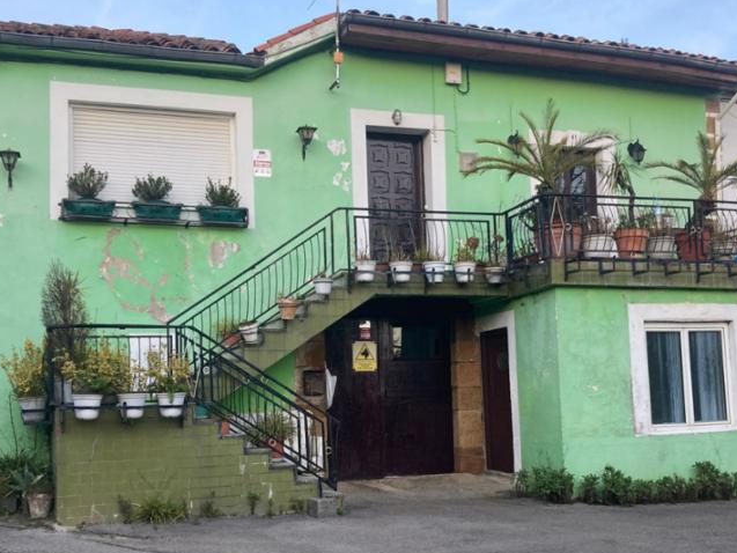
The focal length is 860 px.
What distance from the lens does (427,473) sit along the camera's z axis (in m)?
12.0

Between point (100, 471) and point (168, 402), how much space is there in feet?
3.01

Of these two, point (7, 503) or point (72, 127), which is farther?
point (72, 127)

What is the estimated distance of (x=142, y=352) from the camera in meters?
9.67

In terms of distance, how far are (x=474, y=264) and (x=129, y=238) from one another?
4.14 metres

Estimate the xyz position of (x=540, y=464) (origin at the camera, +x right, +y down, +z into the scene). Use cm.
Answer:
(205, 224, 1008)

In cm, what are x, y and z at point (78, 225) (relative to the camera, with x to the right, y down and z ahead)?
(-335, -59, 1006)

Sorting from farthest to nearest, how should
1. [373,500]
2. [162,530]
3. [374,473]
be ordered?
[374,473]
[373,500]
[162,530]

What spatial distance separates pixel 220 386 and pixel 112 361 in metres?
1.63

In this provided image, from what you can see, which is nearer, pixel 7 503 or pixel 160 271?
pixel 7 503

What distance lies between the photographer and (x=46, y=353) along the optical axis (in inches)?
332

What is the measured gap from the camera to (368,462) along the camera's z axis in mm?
11687

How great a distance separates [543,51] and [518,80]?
60cm

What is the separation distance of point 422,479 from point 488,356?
6.37 feet

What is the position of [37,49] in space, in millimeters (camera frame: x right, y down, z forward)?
(-3780, -2589, 10109)

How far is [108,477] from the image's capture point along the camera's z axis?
8122 mm

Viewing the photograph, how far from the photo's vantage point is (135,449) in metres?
8.22

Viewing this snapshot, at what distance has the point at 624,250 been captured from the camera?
10196mm

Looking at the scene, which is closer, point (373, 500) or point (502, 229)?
point (373, 500)

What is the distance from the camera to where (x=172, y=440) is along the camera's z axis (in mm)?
8316

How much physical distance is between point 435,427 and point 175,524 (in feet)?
16.3

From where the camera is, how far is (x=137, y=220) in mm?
10237

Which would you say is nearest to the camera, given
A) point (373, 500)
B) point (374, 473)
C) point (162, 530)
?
point (162, 530)
